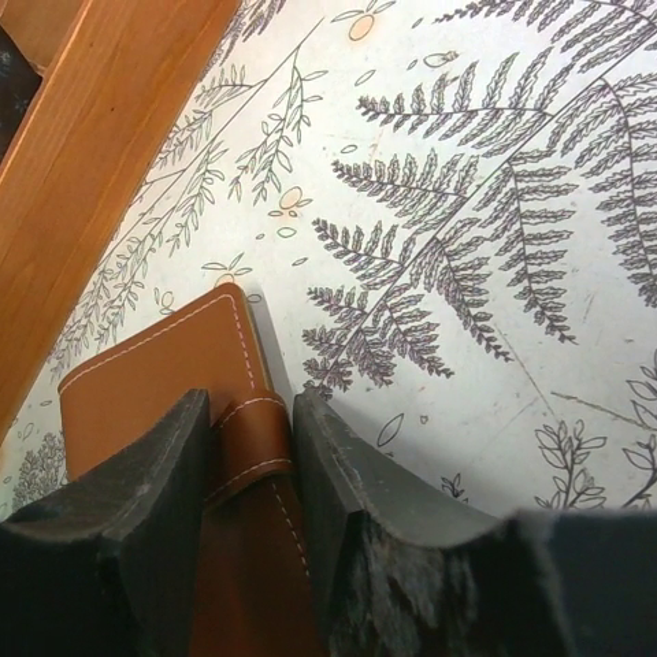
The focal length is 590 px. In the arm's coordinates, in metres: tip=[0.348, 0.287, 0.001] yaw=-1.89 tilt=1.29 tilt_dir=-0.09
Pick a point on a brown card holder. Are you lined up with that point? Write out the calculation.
Brown card holder: at (197, 352)
Going straight down, the gripper lands at: (254, 408)
Error right in the picture ≈ -0.018 m
Error up in the picture ≈ 0.017 m
Picture right, in the arm's axes = (cos(yaw), sin(yaw)) = (cos(-1.89), sin(-1.89)) = (-0.314, -0.949)
Picture up, in the arm's axes = (-sin(yaw), cos(yaw)) = (0.949, -0.314)
Move = error right × picture right + error up × picture up = -0.018 × (-0.314, -0.949) + 0.017 × (0.949, -0.314) = (0.022, 0.012) m
Goal = tip + move = (0.348, 0.287) + (0.022, 0.012) = (0.370, 0.299) m
Length of the move = √(0.022² + 0.012²) = 0.025 m
Lined up (within 0.02 m)? 0.025 ≥ 0.02, so no
